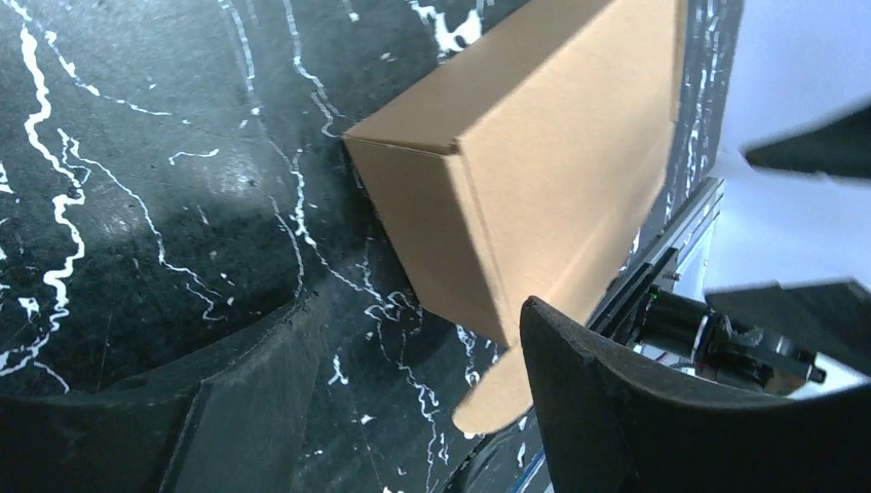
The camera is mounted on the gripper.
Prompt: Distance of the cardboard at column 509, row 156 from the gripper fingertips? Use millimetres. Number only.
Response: 57

